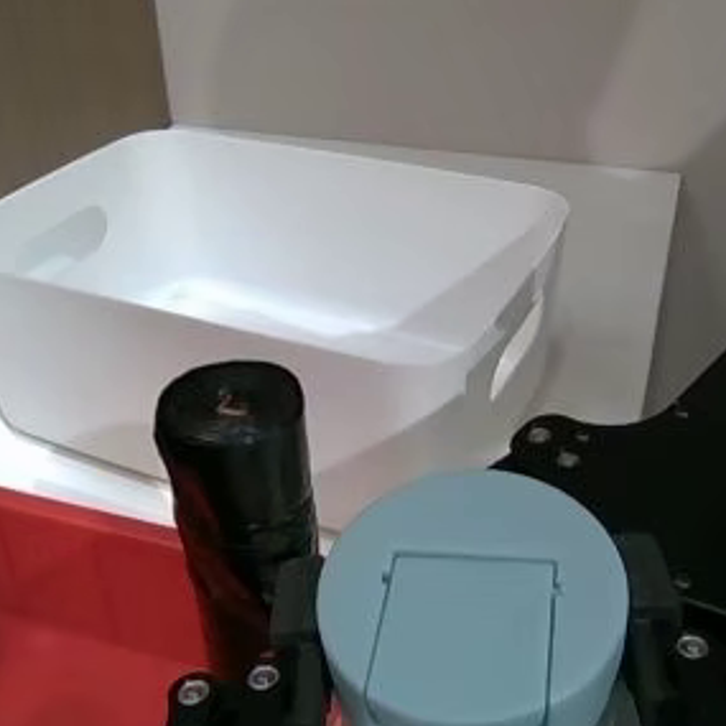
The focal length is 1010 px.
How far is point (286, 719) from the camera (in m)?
0.15
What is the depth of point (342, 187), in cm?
63.5
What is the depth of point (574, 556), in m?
0.17
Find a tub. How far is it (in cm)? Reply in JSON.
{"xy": [467, 617], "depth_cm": 16.0}
